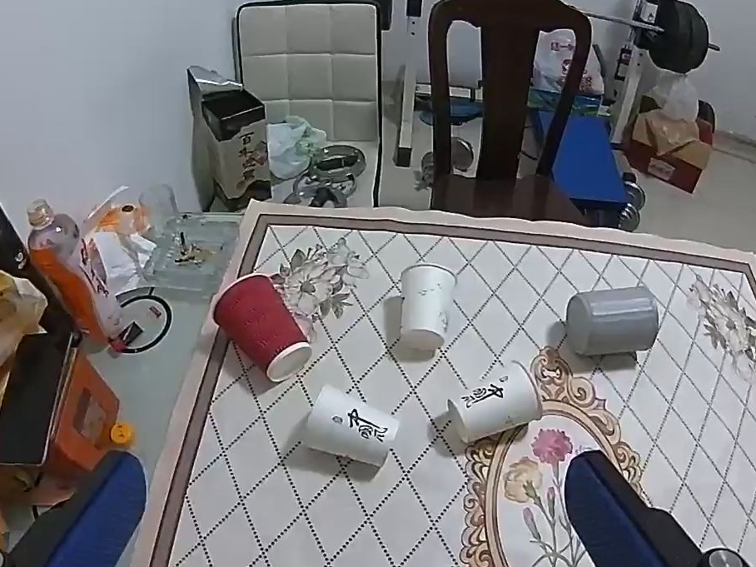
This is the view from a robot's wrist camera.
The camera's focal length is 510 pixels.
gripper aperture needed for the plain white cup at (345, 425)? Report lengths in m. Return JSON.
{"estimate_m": 0.059}
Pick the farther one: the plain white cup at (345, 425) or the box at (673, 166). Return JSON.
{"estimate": "box"}
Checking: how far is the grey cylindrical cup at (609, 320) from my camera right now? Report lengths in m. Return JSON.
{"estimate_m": 0.544}
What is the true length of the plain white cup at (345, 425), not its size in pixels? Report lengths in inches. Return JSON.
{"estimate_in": 3.4}
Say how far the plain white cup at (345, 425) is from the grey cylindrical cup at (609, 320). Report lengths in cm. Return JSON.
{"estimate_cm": 32.5}
